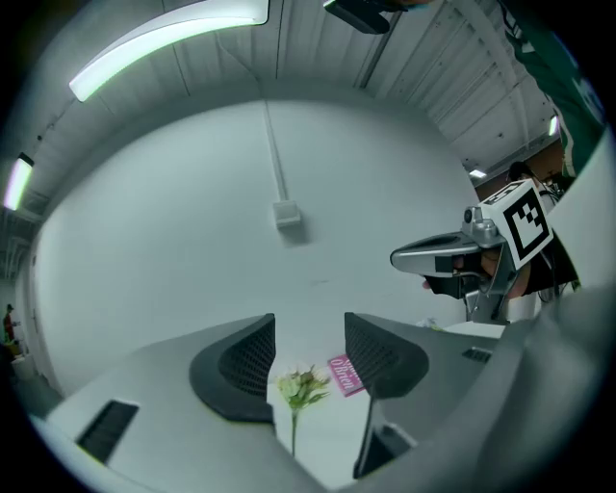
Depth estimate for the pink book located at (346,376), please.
33.0 cm
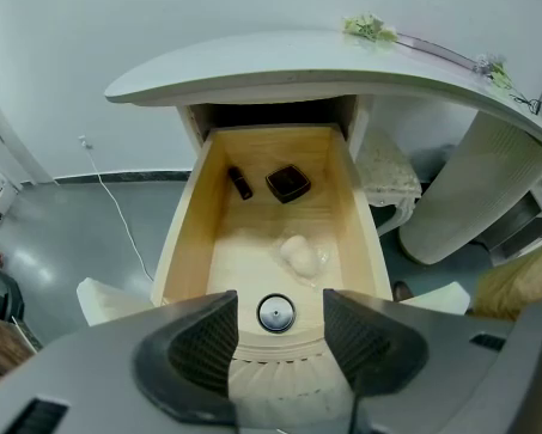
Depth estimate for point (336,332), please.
8.2 cm
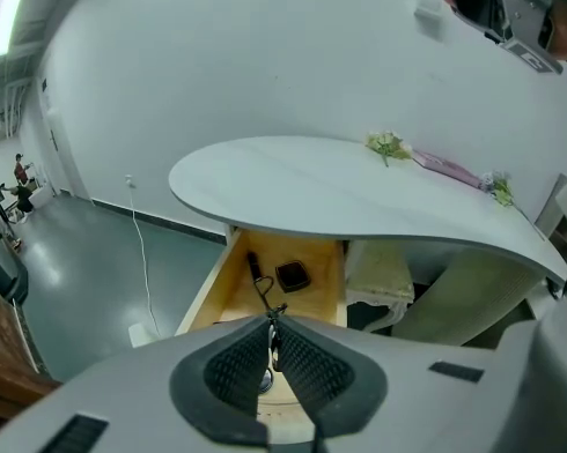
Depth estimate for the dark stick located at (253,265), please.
39.7 cm
